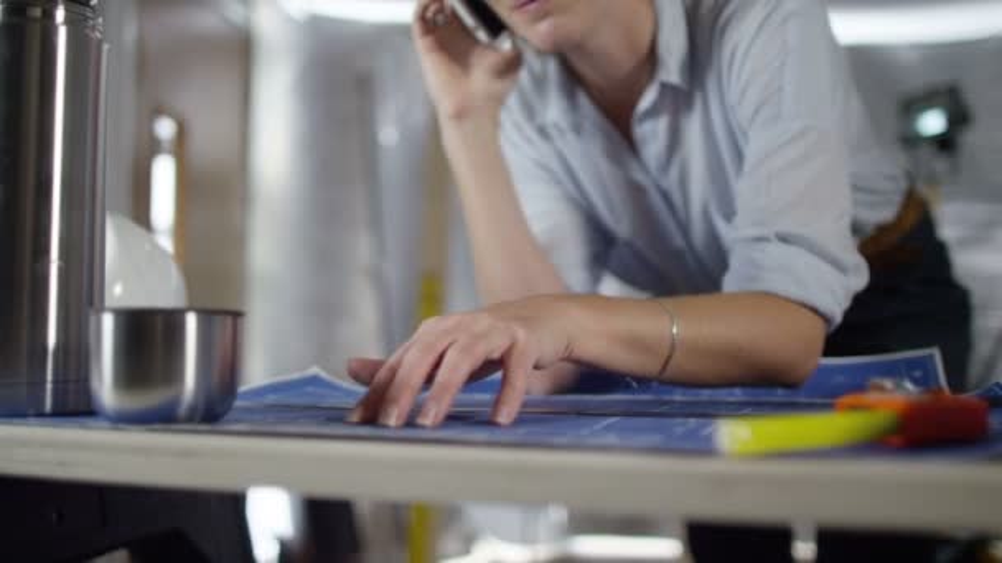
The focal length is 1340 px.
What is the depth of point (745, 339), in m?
1.151
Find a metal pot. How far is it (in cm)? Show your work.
Pixel: (165, 364)
Edges: (91, 367), (238, 361)
Apparent span = √((238 − 91)² + (367 − 361)²) = 147 px
Real span ≈ 9.6 cm
Distance = focal length × real span / apparent span = 1340 × 9.6 / 147 = 87.5 cm
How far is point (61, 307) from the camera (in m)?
0.992
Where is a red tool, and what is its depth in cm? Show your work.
Pixel: (925, 415)
Edges: (836, 402), (987, 425)
Apparent span = √((987 − 836)² + (425 − 402)²) = 153 px
Real span ≈ 9.1 cm
Distance = focal length × real span / apparent span = 1340 × 9.1 / 153 = 79.7 cm
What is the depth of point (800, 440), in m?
0.762
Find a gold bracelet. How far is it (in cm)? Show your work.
Pixel: (673, 338)
Edges: (666, 303), (666, 376)
Apparent span = 376 − 303 = 73 px
Real span ≈ 6.0 cm
Distance = focal length × real span / apparent span = 1340 × 6.0 / 73 = 110.1 cm
